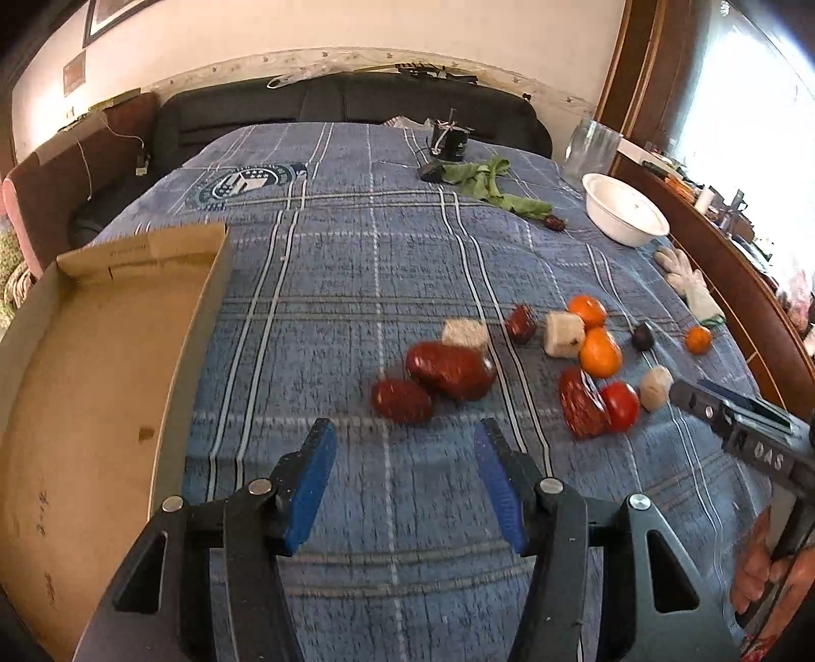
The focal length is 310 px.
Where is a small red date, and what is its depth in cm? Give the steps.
Location: (402, 400)
Endpoints: (370, 398), (432, 404)
Span in pixels = sqrt((432 - 370)^2 + (404 - 398)^2) = 62 px
True span: about 2.9 cm
Distance = focal length * true span / span in pixels = 310 * 2.9 / 62 = 14.5 cm
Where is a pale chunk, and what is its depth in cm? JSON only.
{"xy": [465, 334], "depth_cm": 17.5}
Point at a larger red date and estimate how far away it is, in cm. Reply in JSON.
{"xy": [451, 370], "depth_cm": 15.0}
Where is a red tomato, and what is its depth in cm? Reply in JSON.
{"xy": [621, 406], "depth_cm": 14.9}
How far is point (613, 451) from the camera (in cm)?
15.3
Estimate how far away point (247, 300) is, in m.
0.19
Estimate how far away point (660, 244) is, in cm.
37.5
